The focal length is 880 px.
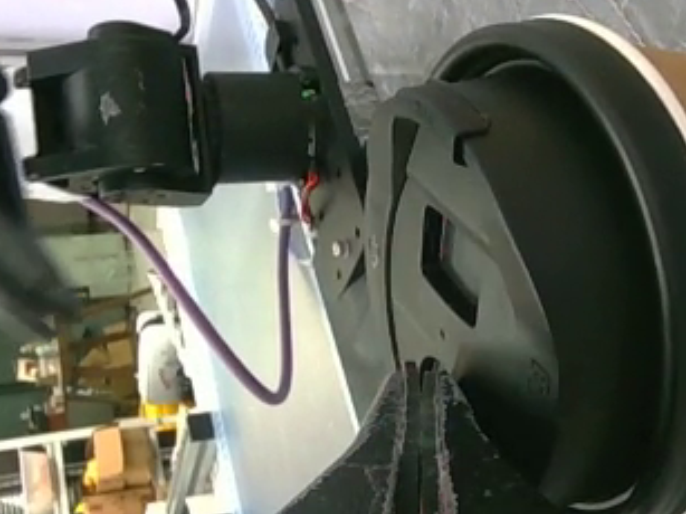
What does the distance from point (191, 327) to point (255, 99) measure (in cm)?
52.7

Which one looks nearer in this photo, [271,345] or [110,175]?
[110,175]

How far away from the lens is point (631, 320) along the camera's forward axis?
10.8cm

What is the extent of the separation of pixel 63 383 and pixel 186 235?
4.159 meters

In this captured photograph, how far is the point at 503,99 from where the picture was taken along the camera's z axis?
12.5 centimetres

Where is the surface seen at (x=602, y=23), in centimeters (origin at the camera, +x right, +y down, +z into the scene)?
(8.2, -7.4, 26.9)

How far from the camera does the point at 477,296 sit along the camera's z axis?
0.430 ft

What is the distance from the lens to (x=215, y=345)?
1.441ft

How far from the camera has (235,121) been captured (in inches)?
18.55

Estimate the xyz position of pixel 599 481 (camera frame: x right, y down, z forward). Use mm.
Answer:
(36, 31, 118)

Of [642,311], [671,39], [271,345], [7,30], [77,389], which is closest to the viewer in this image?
[642,311]

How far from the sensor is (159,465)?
371.1cm

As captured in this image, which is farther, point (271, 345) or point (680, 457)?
point (271, 345)

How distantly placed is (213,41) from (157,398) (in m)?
3.561

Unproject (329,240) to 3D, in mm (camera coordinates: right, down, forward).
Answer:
(-6, -9, 498)

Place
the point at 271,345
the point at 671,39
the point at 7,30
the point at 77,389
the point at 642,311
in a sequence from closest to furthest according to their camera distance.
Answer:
the point at 642,311, the point at 671,39, the point at 271,345, the point at 7,30, the point at 77,389

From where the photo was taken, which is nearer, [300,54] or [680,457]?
[680,457]

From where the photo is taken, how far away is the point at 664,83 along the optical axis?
0.387 feet

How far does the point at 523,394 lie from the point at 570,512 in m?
0.024

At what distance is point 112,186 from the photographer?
0.445 meters

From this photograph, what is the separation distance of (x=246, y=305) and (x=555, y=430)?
630 millimetres

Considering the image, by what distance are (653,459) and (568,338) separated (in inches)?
0.89

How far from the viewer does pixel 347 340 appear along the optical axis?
0.501m
